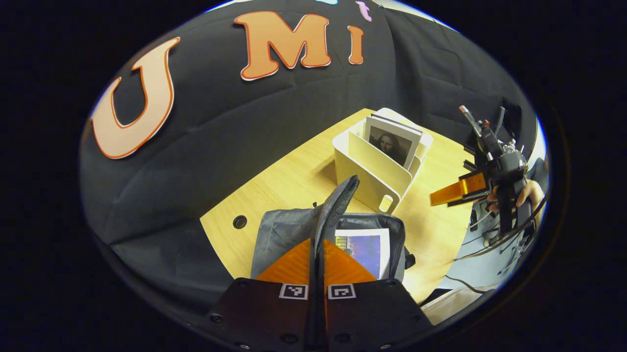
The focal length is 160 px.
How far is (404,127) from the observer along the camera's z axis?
1.139ft

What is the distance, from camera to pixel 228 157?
17.95 inches

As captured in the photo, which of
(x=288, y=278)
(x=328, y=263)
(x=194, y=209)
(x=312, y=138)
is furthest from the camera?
(x=312, y=138)

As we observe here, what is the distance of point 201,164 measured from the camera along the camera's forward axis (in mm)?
388

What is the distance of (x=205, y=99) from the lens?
272mm

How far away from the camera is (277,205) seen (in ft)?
1.700

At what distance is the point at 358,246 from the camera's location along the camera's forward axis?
0.336 metres

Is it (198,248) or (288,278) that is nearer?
(288,278)

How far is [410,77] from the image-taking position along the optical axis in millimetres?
765

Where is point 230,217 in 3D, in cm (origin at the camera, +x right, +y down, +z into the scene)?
(-29.8, 16.0, 50.3)

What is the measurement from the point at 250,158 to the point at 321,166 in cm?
27.7

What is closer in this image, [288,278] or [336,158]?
[288,278]

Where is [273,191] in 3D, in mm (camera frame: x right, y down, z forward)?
(-144, 54, 561)

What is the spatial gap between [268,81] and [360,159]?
40.6 cm

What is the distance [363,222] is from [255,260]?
31.2 cm

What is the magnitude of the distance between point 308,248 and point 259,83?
466 mm

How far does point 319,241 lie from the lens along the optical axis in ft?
0.418
